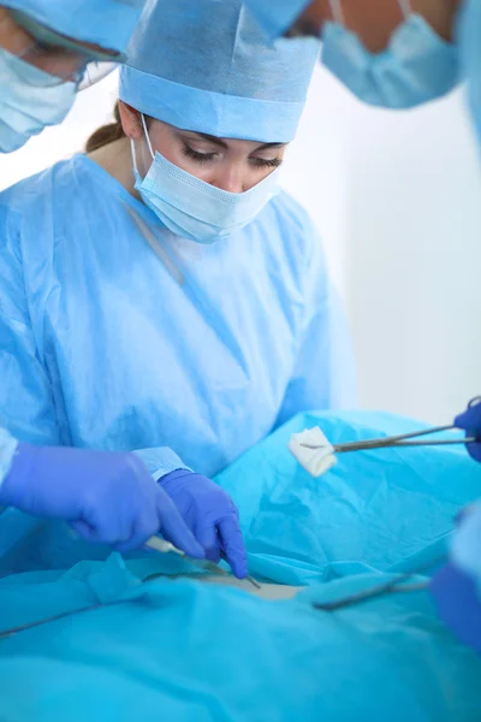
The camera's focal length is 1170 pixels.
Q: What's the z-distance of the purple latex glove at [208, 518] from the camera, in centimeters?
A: 122.8 cm
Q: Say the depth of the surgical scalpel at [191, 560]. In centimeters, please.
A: 120.4 cm
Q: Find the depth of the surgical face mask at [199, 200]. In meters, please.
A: 1.338 m
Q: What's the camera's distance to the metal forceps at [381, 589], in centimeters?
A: 107.5 cm
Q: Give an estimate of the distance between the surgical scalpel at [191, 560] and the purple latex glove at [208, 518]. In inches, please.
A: 2.0 in
